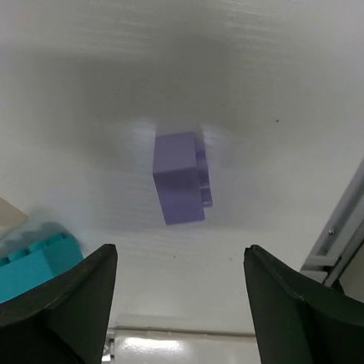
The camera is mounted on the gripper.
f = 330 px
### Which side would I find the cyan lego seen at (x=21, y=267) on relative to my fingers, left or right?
left

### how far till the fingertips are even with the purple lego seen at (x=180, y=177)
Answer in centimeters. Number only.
1.8

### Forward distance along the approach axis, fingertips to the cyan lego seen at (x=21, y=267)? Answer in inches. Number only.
0.4

